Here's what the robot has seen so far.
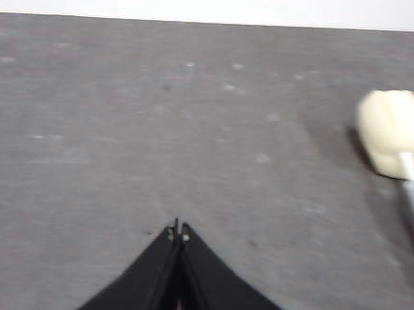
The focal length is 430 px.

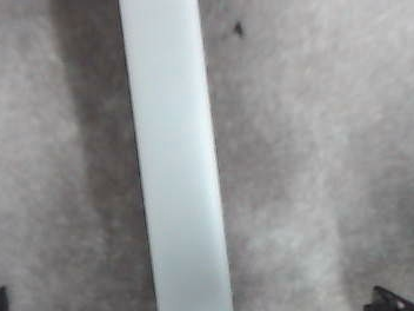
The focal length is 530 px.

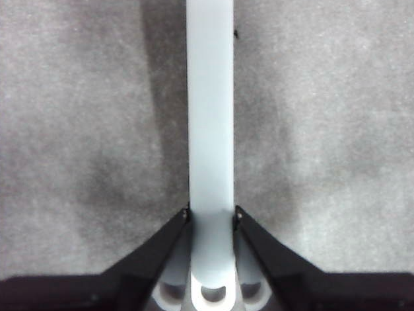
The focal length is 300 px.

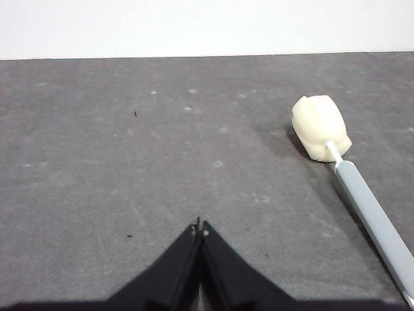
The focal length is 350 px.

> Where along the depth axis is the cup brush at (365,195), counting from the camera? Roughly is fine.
Approximately 32 cm.
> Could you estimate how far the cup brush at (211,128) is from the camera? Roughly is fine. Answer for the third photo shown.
Approximately 11 cm.
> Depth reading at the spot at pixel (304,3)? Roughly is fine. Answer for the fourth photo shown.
Approximately 72 cm.
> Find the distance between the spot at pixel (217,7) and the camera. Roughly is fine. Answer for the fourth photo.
Approximately 69 cm.
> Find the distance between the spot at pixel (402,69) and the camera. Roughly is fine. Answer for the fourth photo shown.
Approximately 70 cm.
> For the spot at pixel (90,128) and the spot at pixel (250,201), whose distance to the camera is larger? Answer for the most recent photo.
The spot at pixel (90,128).
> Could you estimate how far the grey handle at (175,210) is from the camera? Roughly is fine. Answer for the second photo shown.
Approximately 12 cm.
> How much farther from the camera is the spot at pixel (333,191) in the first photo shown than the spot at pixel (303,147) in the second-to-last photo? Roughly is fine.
22 cm.
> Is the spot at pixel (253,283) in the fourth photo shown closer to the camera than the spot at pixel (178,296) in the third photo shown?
Yes.
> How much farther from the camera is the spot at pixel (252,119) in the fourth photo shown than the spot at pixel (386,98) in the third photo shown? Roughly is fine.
35 cm.
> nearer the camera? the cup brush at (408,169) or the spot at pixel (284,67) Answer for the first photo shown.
The cup brush at (408,169).
